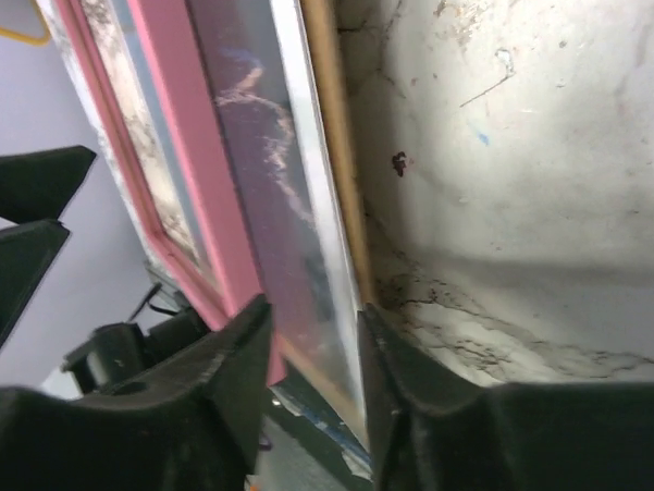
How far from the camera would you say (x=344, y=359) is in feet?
0.656

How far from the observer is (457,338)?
0.168 meters

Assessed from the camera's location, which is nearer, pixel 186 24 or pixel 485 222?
pixel 485 222

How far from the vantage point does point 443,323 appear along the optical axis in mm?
172

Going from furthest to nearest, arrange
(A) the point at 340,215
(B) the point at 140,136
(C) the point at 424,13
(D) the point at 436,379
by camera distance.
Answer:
(B) the point at 140,136 > (A) the point at 340,215 > (C) the point at 424,13 > (D) the point at 436,379

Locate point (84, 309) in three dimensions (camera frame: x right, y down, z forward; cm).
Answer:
(-42.2, 11.2, 73.8)

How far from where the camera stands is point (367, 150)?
0.168m

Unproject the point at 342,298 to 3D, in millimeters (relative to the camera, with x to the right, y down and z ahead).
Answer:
(6, 22, 179)

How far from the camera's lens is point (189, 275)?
0.440 meters

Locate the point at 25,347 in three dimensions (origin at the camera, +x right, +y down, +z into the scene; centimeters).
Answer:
(-49.5, 16.8, 69.5)

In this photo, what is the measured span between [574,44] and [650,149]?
0.029 meters

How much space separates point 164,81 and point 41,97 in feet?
2.007

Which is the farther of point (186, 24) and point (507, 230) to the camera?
point (186, 24)

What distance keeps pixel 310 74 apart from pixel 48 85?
2.300ft

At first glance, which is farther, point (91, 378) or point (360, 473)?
point (91, 378)

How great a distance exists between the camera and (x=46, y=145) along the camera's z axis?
676 mm

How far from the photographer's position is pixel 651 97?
8.9 cm

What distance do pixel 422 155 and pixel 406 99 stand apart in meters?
0.019

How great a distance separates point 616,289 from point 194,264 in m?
0.408

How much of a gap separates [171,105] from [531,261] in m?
0.169

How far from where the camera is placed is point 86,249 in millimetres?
729

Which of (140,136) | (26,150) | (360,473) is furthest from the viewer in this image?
(26,150)

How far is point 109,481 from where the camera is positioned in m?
0.047
